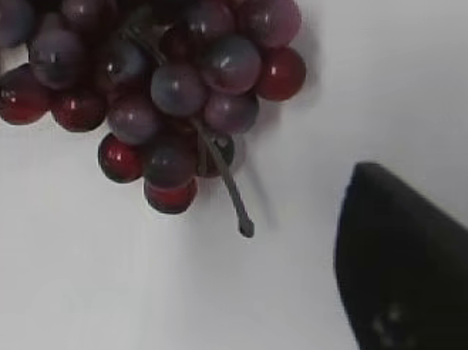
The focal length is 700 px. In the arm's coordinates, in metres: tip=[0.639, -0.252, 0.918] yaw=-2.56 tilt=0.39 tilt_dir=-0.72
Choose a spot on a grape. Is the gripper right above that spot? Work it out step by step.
Grape: at (268, 14)
Where the gripper would land: (176, 145)
Gap right in the image ≈ 0.028 m
Gap up in the image ≈ 0.041 m
Image right, in the arm's axes = (cos(yaw), sin(yaw)) = (cos(-2.56), sin(-2.56)) = (-0.836, -0.549)
Image up, in the arm's axes = (-sin(yaw), cos(yaw)) = (0.549, -0.836)
Move = gap right × image right + gap up × image up = 0.028 × (-0.836, -0.549) + 0.041 × (0.549, -0.836) = (-0.001, -0.050) m
Target = tip + move = (0.639, -0.252) + (-0.001, -0.050) = (0.638, -0.302) m
Length of the move = √((-0.001)² + (-0.050)²) = 0.050 m
Lined up (within 0.02 m)? 0.050 ≥ 0.02, so no
